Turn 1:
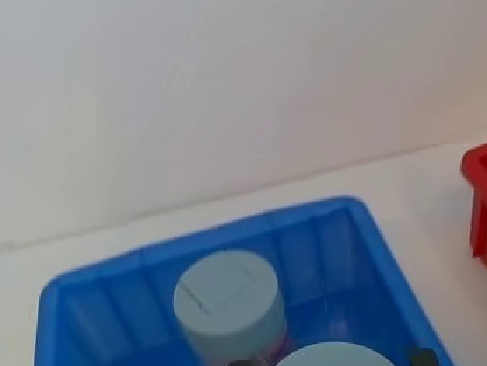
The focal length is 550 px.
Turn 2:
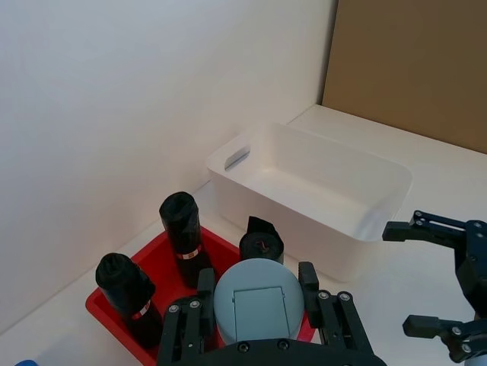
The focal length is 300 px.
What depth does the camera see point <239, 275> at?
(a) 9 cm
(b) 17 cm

b

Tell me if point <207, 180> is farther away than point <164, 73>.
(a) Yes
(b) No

a

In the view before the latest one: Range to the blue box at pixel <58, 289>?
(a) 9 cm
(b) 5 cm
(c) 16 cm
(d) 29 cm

d

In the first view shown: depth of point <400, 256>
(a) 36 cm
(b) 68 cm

a

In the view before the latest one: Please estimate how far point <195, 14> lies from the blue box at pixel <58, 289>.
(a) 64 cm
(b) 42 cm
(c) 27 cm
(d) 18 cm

d

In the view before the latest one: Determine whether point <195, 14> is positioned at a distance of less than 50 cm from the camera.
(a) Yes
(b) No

a

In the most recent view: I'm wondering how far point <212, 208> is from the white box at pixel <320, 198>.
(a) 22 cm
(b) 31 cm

a

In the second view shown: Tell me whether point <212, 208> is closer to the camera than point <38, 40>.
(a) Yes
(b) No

b

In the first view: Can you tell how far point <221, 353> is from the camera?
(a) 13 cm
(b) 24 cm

b

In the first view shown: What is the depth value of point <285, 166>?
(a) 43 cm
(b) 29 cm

a

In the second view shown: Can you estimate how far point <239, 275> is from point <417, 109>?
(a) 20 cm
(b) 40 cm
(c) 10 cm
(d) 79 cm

d

